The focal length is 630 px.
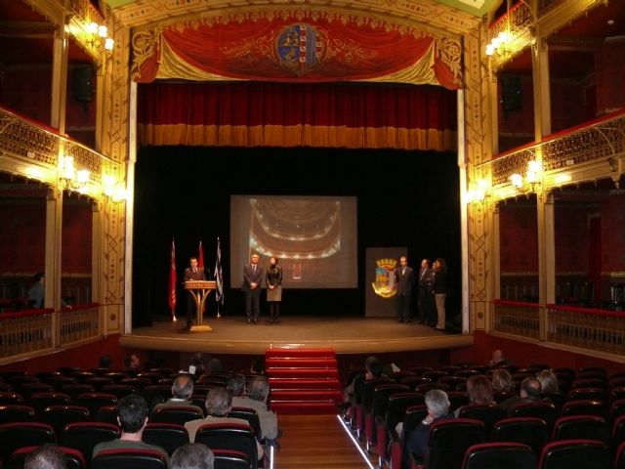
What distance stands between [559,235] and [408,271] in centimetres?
365

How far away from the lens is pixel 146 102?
551 inches

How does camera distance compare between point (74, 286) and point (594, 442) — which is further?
point (74, 286)

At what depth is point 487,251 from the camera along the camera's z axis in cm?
1360

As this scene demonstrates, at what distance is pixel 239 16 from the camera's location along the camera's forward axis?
518 inches

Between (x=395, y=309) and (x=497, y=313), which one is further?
(x=395, y=309)

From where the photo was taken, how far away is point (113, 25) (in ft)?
43.2

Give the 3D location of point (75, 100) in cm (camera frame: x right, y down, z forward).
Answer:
(-490, -278, 1305)

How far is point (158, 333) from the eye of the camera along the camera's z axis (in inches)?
512

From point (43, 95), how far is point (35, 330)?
594cm

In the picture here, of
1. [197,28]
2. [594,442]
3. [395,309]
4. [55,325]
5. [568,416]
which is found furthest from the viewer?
[395,309]

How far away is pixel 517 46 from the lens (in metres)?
12.8

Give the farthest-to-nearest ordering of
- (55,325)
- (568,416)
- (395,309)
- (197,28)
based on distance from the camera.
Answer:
1. (395,309)
2. (197,28)
3. (55,325)
4. (568,416)

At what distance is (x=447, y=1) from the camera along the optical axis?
13195 millimetres

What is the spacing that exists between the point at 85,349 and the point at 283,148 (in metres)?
7.34

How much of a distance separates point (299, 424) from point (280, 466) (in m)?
2.68

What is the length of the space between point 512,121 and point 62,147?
31.7 feet

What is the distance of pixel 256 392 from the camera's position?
5855mm

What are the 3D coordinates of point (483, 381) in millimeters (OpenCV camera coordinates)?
(1449, 1242, 5328)

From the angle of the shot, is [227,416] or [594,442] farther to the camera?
[227,416]

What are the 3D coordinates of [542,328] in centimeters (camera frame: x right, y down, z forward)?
(425, 174, 1165)

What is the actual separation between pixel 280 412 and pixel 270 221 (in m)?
7.11

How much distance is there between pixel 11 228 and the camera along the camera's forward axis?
1391 centimetres
